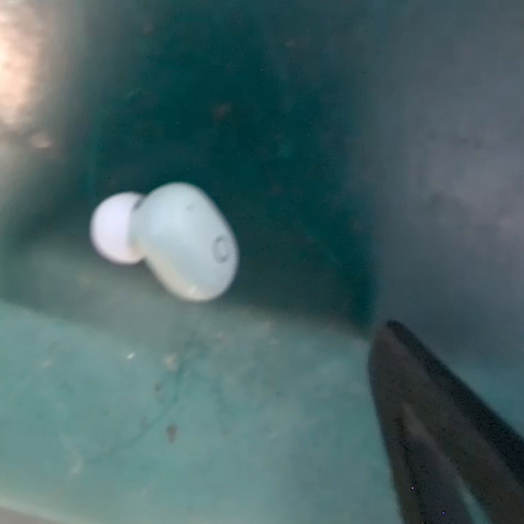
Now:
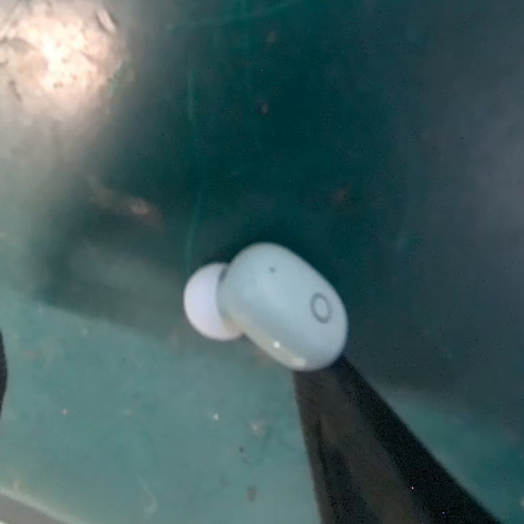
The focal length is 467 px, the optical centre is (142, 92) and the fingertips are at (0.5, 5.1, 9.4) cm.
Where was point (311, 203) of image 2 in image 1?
[196, 121]
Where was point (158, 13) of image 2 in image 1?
out of view
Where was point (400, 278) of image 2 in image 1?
[281, 189]
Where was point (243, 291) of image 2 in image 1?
[156, 228]
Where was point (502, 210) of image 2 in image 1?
[364, 113]
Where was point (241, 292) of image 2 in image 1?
[154, 229]
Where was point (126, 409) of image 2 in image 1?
[44, 361]
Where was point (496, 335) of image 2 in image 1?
[369, 236]
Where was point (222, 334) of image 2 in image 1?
[127, 258]
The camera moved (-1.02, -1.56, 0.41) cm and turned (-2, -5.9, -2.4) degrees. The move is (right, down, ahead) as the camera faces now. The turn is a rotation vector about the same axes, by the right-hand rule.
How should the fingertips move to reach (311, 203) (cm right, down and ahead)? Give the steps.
Match in image 1: (196, 121)
Lens distortion: small
With the camera's turn undone = (196, 121) rotated by (2, 5.9, 2.4) degrees = (244, 108)
Shift in y = 108 - 203 = -95 px
Pixels from centre = 108 - 92 = 16 px
Depth = (focal length * move down - pixels from centre * move ahead) / shift = (467 * (-1.56) - 16 * 0.41) / (-95) = (-728.52 - 6.56) / (-95) = -735.08 / (-95) = 7.7 cm
Right of the camera = (x - centre x) * depth / focal length = (311 - 142) * 7.7 / 467 = 2.8 cm
Down from the camera = (y - centre y) * depth / focal length = (203 - 92) * 7.7 / 467 = 1.8 cm
From the fingertips = (right, down, depth) - fingertips = (2.8, 1.8, 7.7) - (0.5, 5.1, 9.4) = (2.3, -3.3, -1.7) cm
If I closed now, would that point be between the fingertips? no
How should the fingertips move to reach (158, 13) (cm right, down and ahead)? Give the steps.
Match in image 1: out of view, so can't triangulate
Depth by eye ~ 7.6 cm
Right of the camera = (x - centre x) * depth / focal length = (158 - 142) * 7.6 / 467 = 0.3 cm
Down from the camera = (y - centre y) * depth / focal length = (13 - 92) * 7.6 / 467 = -1.3 cm
From the fingertips = (right, down, depth) - fingertips = (0.3, -1.3, 7.6) - (0.5, 5.1, 9.4) = (-0.2, -6.4, -1.8) cm
If I closed now, would that point be between the fingertips? no
